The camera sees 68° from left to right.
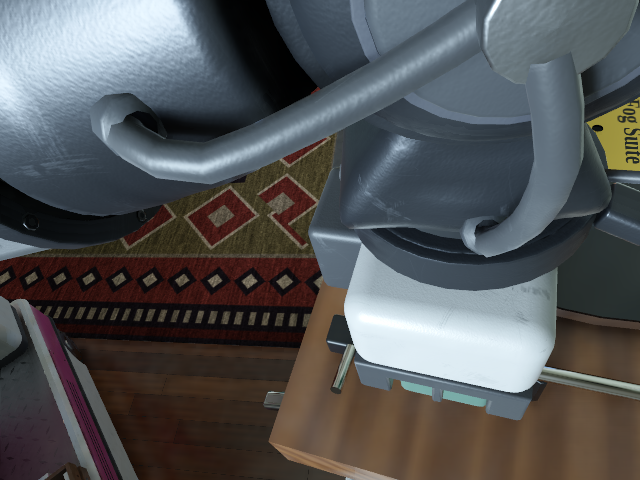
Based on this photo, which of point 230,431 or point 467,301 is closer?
point 467,301

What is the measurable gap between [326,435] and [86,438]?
0.929 metres

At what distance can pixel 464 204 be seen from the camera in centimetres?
10.1

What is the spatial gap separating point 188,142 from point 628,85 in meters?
0.065

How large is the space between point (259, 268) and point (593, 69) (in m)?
1.399

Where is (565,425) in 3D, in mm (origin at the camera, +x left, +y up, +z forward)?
(-127, -96, 247)

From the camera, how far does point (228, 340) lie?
131.6 centimetres

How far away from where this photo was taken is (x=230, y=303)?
138.6 centimetres

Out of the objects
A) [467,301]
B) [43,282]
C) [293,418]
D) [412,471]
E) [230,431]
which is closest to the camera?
[467,301]

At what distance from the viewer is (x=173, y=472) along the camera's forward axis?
114.1cm

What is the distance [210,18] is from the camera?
0.209 feet

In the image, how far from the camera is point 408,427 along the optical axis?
0.855 ft

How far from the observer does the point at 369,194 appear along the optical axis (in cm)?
10.4

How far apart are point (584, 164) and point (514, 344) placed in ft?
0.146

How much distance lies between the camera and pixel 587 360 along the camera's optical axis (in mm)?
264

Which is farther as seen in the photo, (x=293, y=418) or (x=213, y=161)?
(x=293, y=418)

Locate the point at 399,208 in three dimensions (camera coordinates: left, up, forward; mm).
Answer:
(-18, 7, 106)

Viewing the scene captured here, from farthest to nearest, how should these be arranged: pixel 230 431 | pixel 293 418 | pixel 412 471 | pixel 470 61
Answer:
pixel 230 431
pixel 293 418
pixel 412 471
pixel 470 61

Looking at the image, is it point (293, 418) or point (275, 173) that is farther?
point (275, 173)

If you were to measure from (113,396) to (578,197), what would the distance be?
1403mm

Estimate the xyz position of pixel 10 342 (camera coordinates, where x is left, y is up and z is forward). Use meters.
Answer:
(0.697, -0.231, 1.074)

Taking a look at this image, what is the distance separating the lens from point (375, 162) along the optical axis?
9.9cm

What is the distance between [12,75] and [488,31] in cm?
6.9
